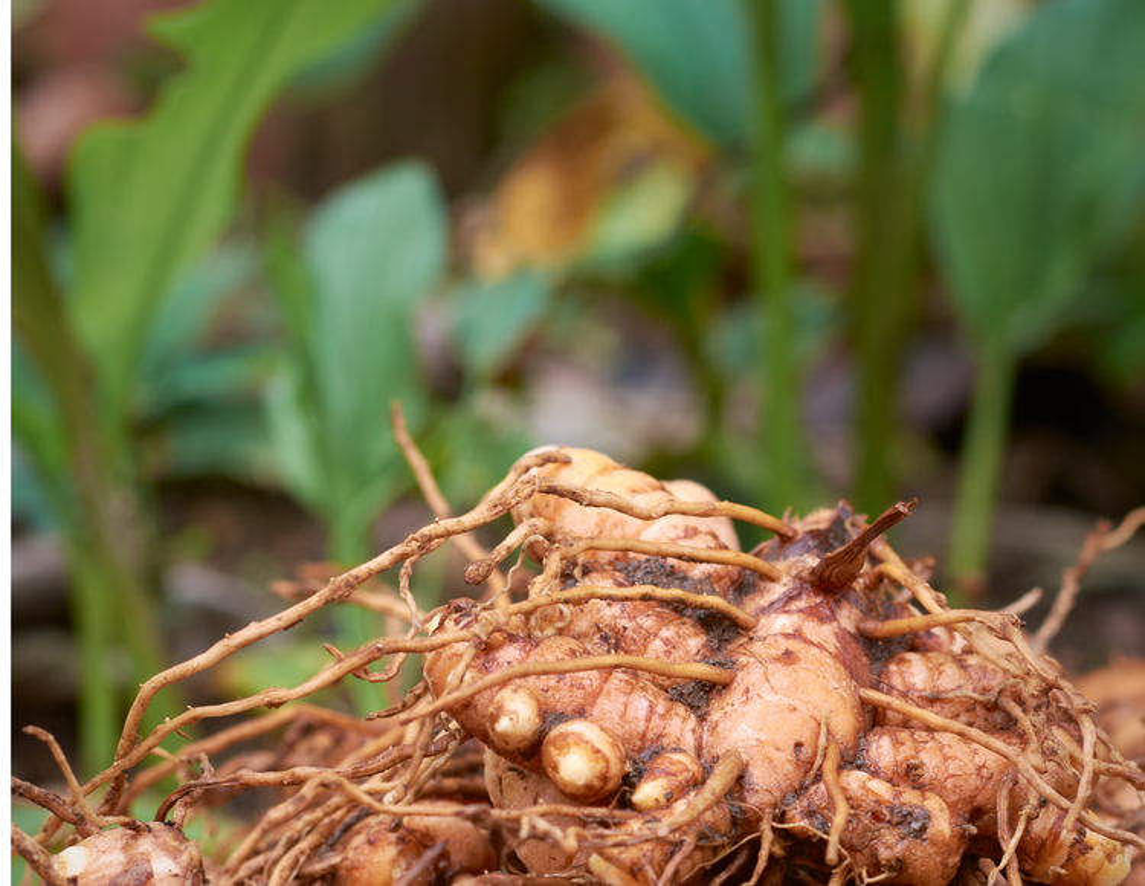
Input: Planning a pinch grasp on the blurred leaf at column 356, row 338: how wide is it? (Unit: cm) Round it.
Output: 4 centimetres
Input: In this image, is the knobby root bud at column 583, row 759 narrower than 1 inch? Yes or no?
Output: yes
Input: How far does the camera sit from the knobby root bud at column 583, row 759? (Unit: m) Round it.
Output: 0.23 metres
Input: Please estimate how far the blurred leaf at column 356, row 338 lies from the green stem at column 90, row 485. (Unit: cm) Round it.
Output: 10 centimetres
